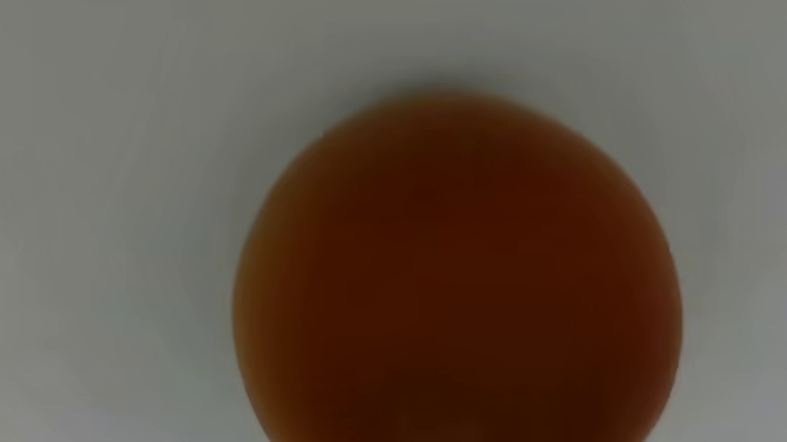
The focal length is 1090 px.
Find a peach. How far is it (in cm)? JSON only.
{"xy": [457, 314], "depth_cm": 14.0}
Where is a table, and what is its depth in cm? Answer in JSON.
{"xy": [26, 177], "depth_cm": 17.1}
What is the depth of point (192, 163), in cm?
17.3
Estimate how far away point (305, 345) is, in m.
0.15
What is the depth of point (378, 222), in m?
0.14
